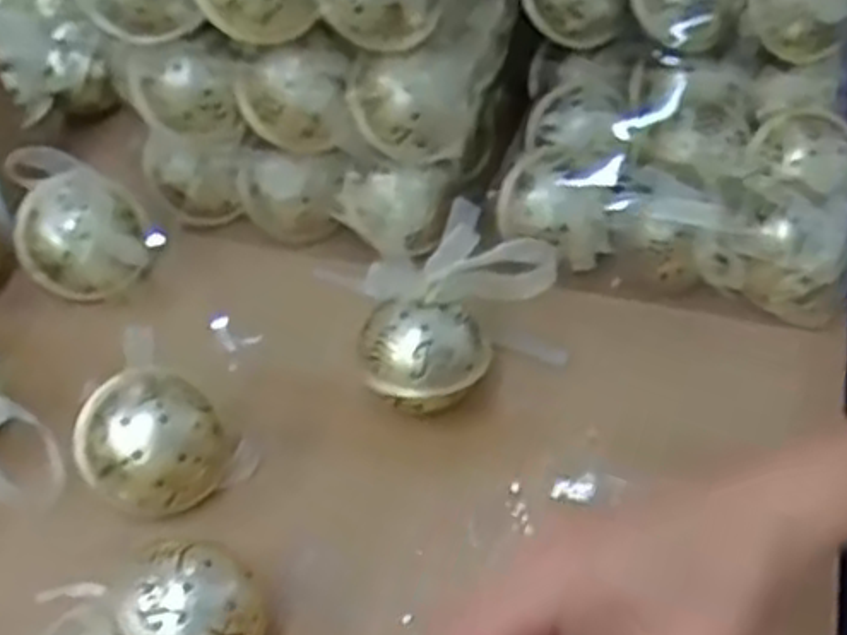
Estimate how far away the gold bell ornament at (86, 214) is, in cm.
54.8
